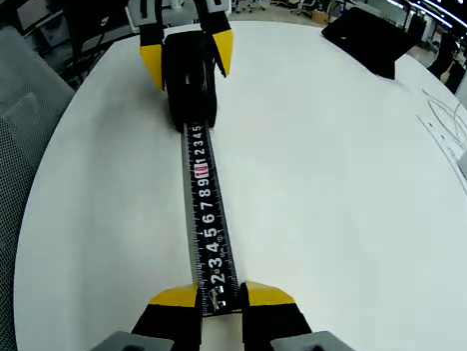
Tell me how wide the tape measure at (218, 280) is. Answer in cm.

2.4 cm

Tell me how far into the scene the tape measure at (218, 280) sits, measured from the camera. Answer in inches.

4.6 in

